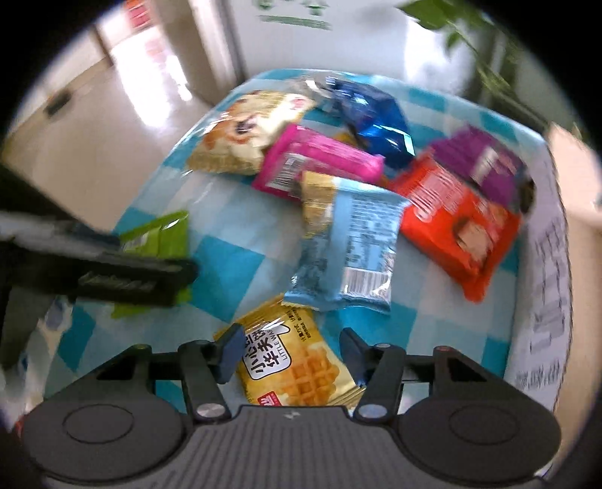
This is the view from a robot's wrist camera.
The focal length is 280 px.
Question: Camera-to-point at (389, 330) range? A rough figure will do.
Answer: About 165 mm.

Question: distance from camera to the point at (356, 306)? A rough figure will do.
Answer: The point at (356, 306) sits about 175 mm away.

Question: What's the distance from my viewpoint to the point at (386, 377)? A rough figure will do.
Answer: I'd estimate 69 mm.

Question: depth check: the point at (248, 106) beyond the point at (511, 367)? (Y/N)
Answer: Y

